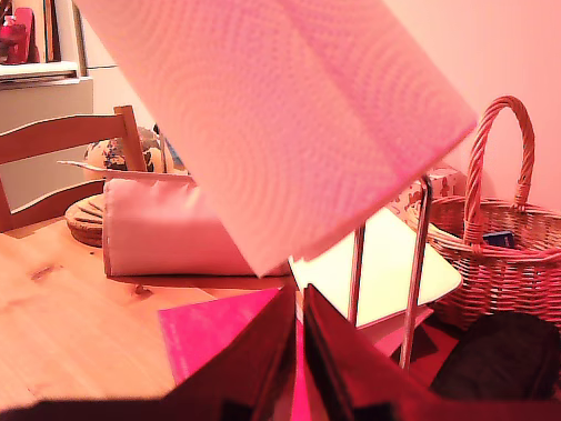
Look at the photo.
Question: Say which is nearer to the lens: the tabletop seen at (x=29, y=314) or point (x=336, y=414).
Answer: point (x=336, y=414)

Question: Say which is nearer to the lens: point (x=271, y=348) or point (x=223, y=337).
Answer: point (x=271, y=348)

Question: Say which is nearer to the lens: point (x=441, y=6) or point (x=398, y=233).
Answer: point (x=398, y=233)

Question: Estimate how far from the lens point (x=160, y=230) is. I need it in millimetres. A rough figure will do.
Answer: about 675 mm

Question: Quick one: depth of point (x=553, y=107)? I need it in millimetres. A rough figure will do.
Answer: about 660 mm

